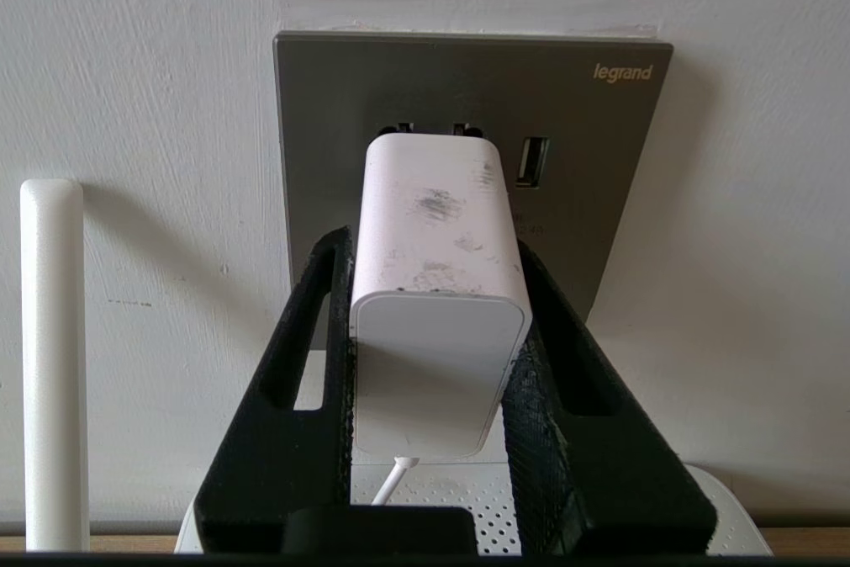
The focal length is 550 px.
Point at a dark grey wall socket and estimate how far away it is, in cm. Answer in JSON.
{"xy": [553, 94], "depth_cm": 12.3}
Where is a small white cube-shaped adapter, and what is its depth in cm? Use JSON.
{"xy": [441, 315], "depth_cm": 9.2}
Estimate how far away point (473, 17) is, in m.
0.122
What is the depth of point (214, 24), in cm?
12.2
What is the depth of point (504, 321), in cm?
9.3
